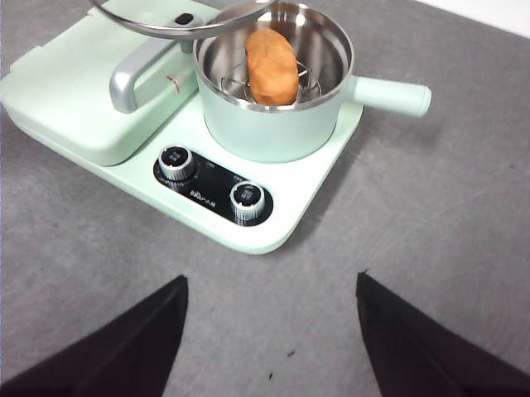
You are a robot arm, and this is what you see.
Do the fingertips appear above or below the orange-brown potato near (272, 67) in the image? In the image, the fingertips are below the orange-brown potato near (272, 67).
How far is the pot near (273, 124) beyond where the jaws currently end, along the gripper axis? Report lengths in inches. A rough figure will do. 10 in forward.
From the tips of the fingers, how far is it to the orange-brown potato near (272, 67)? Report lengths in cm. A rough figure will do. Estimated at 28 cm.
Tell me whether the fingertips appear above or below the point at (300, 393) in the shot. In the shot, the fingertips are above the point at (300, 393).
